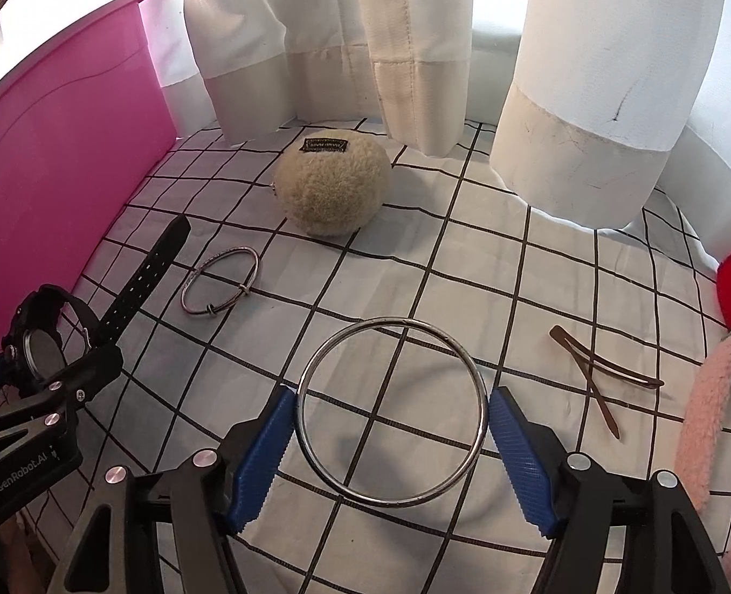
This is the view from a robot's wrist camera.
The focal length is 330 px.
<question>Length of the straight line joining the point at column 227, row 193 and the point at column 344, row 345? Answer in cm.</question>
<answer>Estimated: 15.5 cm.</answer>
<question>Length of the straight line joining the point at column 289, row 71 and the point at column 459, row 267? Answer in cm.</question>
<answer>Estimated: 21.4 cm.</answer>
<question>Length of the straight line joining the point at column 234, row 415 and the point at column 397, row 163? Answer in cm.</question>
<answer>Estimated: 18.6 cm.</answer>
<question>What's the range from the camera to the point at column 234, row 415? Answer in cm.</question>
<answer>Estimated at 14.2 cm.</answer>
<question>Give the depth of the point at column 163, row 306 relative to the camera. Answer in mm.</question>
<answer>I'd say 181 mm.</answer>
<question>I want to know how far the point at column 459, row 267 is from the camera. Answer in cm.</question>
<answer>About 17.0 cm.</answer>
